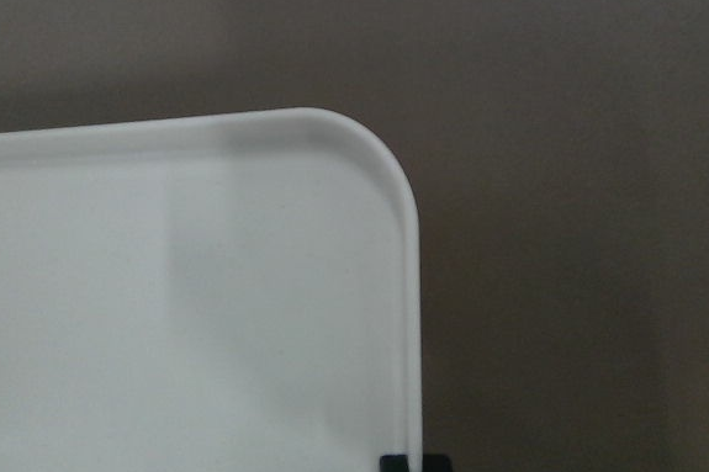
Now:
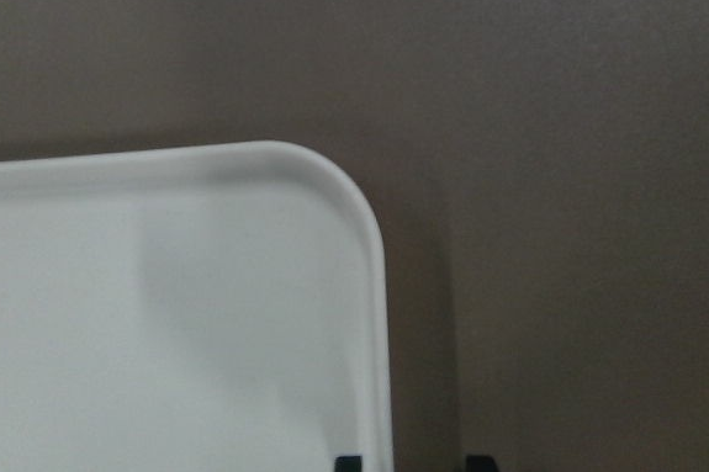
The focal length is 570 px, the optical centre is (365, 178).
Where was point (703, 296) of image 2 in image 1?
out of view
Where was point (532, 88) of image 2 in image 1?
out of view
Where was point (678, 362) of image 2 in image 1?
out of view
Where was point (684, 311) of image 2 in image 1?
out of view
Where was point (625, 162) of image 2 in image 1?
out of view
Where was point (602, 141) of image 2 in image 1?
out of view
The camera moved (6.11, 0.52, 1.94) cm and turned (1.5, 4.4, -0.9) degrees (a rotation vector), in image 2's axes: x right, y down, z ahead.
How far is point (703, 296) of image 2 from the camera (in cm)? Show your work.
Match in image 1: out of view, so can't triangulate
Depth by eye ≈ 15.1 cm
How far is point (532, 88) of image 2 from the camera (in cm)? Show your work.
Match in image 1: out of view, so can't triangulate
Depth by eye ≈ 16.2 cm
